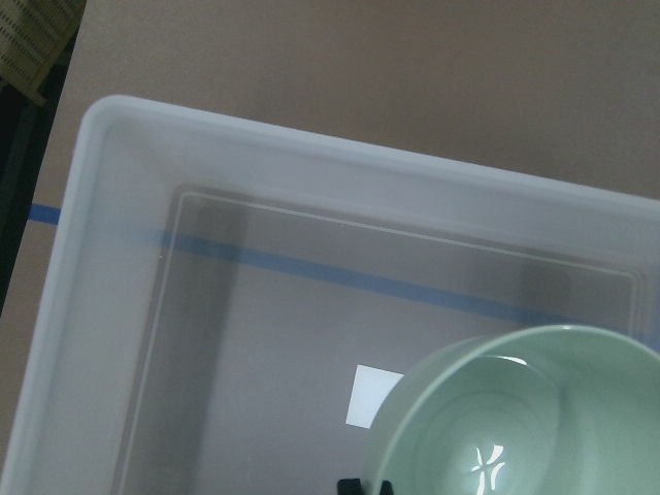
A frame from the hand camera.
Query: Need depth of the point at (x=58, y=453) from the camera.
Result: 20.5 centimeters
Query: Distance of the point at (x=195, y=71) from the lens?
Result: 29.7 centimeters
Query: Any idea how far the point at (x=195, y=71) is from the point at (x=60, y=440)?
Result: 21.6 centimeters
